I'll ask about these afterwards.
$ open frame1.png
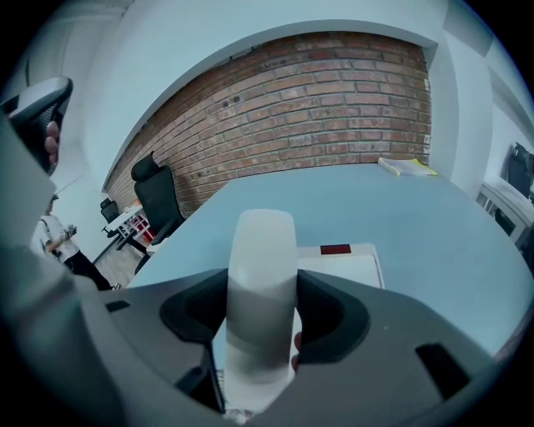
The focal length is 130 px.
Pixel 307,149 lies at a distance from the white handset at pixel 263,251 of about 64 cm.
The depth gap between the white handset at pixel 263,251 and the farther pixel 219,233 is 26 cm.
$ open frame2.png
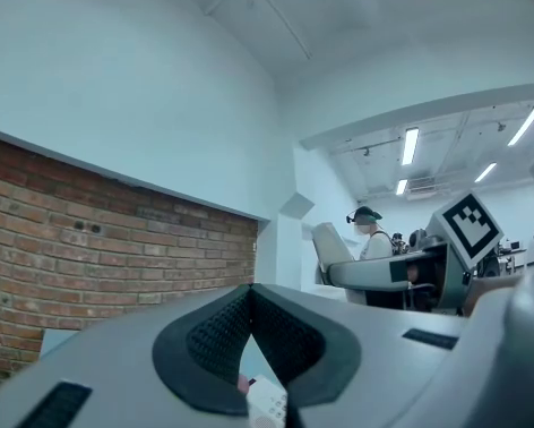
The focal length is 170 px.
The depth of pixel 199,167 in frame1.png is 81 cm.
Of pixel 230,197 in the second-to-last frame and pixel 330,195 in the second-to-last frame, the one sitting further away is pixel 230,197 in the second-to-last frame.
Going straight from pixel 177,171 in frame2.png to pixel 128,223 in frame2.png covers 33 cm.
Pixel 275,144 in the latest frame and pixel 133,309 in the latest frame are 147 cm apart.
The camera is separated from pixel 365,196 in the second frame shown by 543 cm.
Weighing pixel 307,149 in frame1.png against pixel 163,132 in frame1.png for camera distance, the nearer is pixel 307,149 in frame1.png.
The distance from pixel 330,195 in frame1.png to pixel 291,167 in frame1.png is 35 cm.
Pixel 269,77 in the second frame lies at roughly 162 cm from the camera.
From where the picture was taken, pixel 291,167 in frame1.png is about 67 cm away.
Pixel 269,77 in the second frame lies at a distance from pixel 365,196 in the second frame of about 513 cm.
